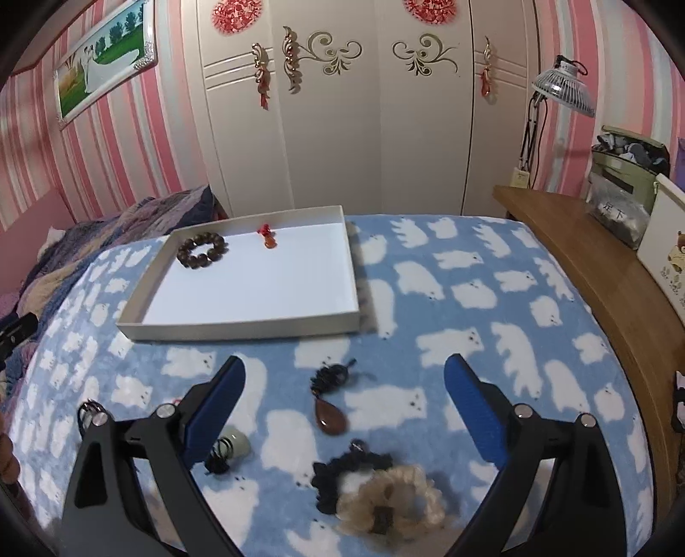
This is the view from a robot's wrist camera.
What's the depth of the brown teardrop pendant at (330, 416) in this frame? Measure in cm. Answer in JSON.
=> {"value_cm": 21.0}
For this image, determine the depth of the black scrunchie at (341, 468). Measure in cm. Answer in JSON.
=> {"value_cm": 17.0}
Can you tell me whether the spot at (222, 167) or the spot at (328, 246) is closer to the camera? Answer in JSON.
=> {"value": "spot at (328, 246)"}
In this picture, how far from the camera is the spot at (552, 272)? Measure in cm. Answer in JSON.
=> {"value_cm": 32.8}
